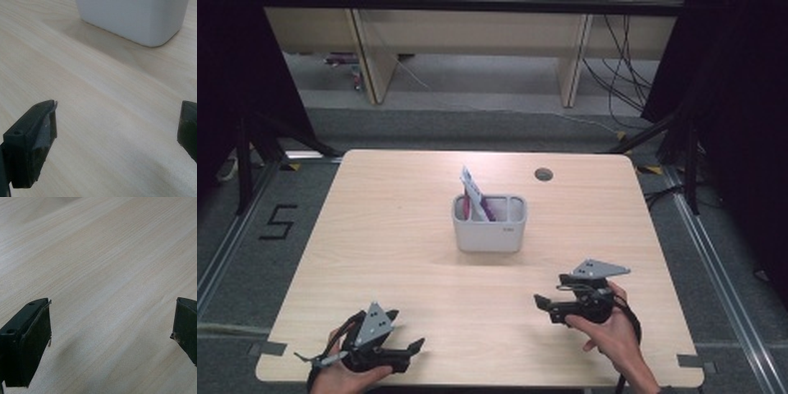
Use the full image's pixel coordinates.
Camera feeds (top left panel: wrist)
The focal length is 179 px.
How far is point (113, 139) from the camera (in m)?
0.16
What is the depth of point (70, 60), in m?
0.23
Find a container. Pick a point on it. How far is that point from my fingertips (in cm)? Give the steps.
Where the fingertips would meet: pixel (114, 108), depth ≈ 11.2 cm
Container: pixel (134, 19), depth ≈ 19.6 cm
Forward = object depth − fingertip depth = 19.6 − 11.2 = 8.4 cm
Right of the fingertips ≈ 2.9 cm
Down from the fingertips ≈ -9.4 cm
Total distance = √(forward² + right² + down²) = √(8.4² + 2.9² + (-9.4)²) = 12.9 cm
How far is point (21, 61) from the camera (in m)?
0.24
